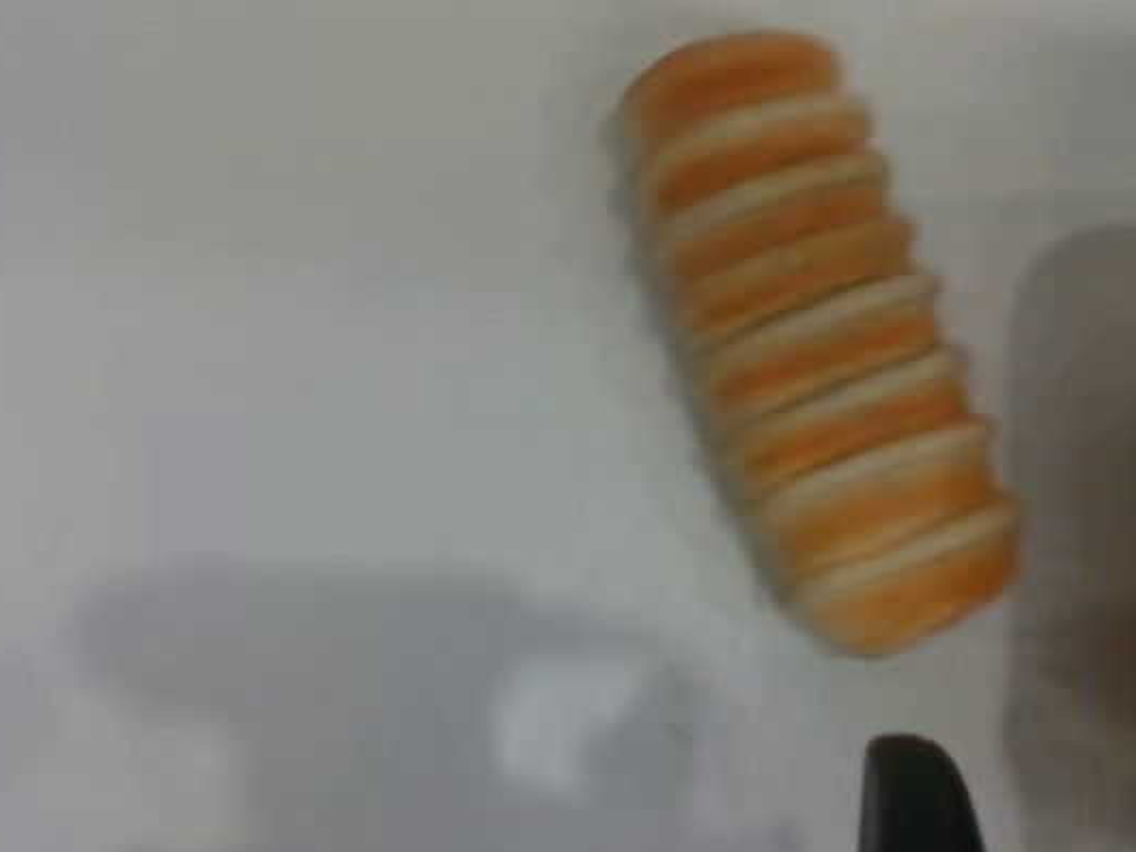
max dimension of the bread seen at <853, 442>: 12.5 centimetres
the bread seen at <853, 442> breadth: 5.1 centimetres
